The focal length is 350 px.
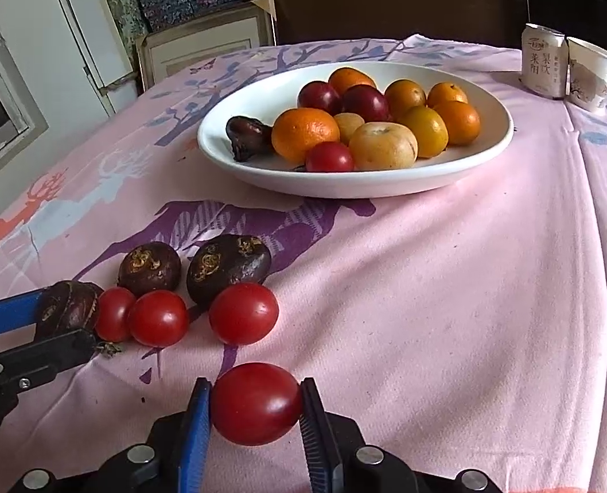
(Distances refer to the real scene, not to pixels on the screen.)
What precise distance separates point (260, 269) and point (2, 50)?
1465 millimetres

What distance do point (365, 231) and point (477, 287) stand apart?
0.073 m

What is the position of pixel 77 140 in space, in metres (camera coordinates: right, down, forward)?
(-0.900, -0.475, 1.191)

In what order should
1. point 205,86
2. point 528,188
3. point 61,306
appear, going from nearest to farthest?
point 61,306 < point 528,188 < point 205,86

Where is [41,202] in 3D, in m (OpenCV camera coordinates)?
(-0.311, -0.066, 0.340)

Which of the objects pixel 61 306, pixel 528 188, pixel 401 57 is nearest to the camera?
pixel 61 306

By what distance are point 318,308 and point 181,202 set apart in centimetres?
15.6

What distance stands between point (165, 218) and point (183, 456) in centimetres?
21.8

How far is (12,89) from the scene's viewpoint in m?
0.927

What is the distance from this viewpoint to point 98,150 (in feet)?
1.343

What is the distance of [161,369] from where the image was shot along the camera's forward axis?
0.522ft

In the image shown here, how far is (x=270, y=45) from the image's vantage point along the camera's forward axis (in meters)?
1.129

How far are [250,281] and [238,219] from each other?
0.073 m

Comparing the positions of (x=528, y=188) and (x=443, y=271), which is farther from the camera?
(x=528, y=188)

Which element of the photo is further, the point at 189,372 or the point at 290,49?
the point at 290,49

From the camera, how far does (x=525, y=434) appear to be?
0.105m

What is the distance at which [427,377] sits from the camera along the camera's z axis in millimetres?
135

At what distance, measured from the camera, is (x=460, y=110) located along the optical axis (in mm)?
233

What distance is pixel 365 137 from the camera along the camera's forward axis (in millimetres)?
212

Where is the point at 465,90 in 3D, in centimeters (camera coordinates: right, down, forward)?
(15.7, -15.3, 29.1)

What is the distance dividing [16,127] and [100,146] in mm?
1073

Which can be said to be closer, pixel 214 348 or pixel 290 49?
pixel 214 348

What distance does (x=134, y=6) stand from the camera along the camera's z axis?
4.096ft
